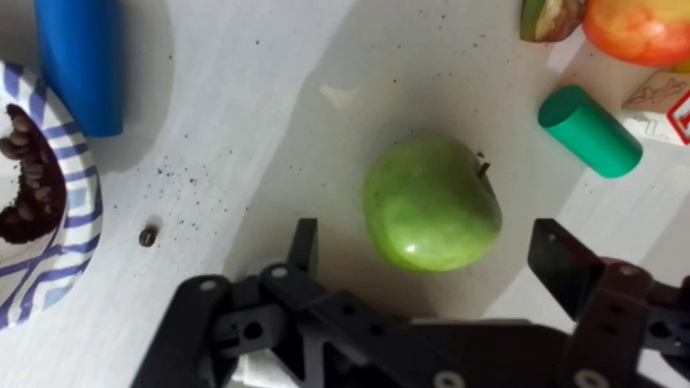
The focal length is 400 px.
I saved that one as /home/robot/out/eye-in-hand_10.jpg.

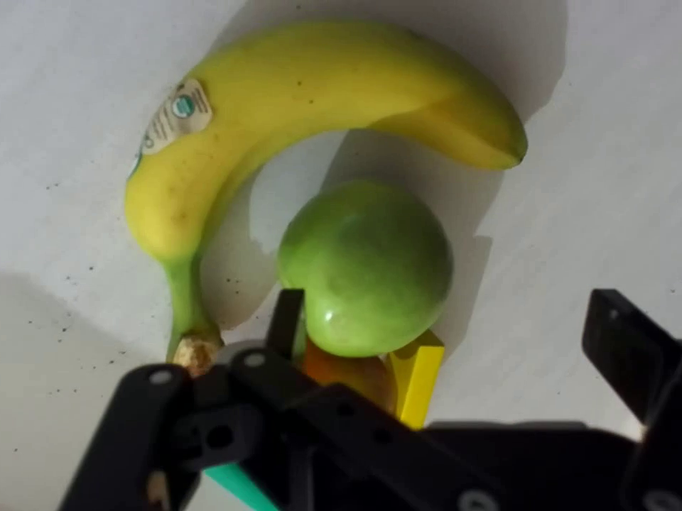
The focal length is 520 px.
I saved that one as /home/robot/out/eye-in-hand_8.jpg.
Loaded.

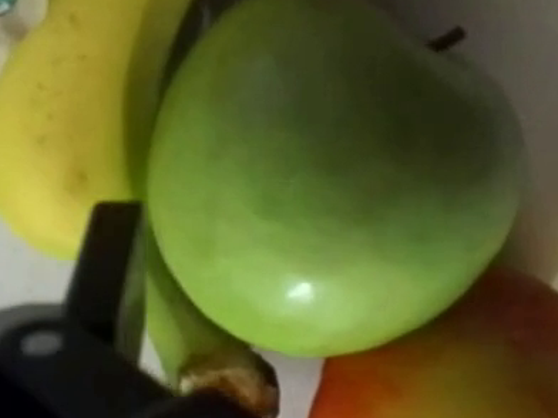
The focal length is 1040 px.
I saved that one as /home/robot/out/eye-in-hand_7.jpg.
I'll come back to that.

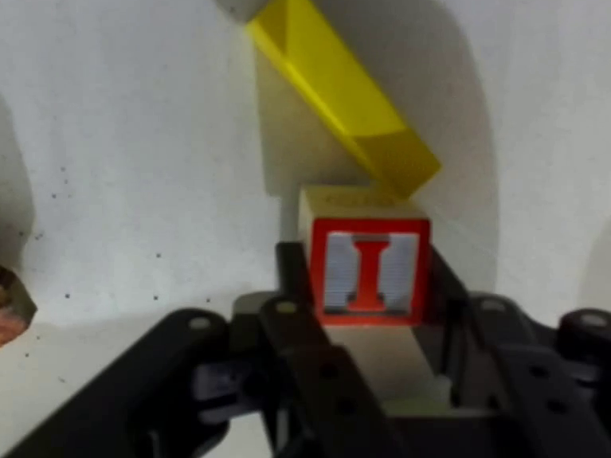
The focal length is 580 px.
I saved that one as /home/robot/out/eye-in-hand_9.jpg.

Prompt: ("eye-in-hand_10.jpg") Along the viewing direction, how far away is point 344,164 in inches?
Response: 8.9 inches

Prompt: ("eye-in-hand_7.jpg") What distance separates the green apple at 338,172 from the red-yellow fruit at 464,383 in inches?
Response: 2.1 inches

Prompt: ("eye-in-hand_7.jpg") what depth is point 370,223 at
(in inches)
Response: 7.3 inches

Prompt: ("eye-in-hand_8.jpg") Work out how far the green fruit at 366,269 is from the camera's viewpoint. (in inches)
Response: 7.6 inches

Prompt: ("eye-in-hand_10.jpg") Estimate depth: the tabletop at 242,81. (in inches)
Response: 7.9 inches

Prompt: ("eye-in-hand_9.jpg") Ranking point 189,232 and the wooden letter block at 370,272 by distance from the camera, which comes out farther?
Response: point 189,232

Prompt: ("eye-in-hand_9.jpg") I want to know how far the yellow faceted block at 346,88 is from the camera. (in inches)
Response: 5.8 inches

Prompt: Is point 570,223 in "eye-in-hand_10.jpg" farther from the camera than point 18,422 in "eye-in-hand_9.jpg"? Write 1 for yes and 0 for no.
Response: 1

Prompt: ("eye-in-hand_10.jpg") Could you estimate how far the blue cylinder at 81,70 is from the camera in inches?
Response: 6.4 inches

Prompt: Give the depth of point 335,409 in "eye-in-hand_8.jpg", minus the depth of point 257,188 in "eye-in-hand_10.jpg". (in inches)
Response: -5.1 inches

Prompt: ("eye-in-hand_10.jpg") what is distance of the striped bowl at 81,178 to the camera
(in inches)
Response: 6.6 inches

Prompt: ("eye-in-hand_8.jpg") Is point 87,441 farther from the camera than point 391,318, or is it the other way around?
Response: point 87,441

